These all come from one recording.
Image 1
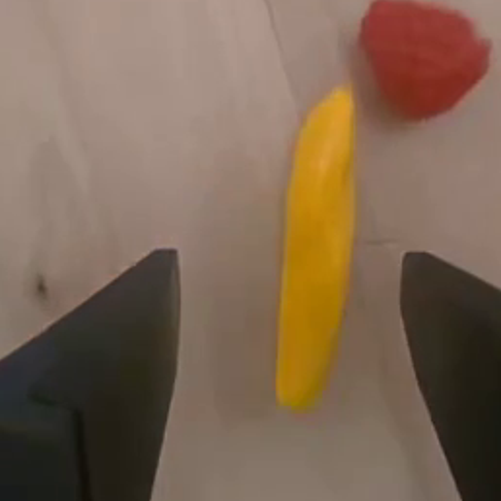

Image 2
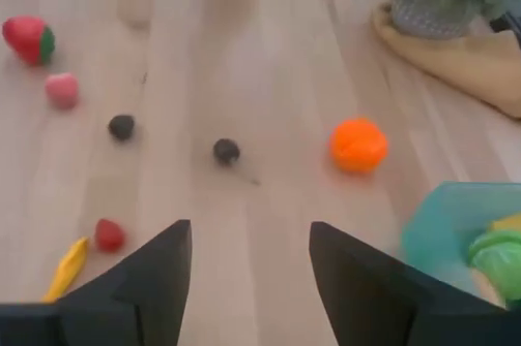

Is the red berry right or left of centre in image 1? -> right
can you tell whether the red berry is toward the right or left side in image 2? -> left
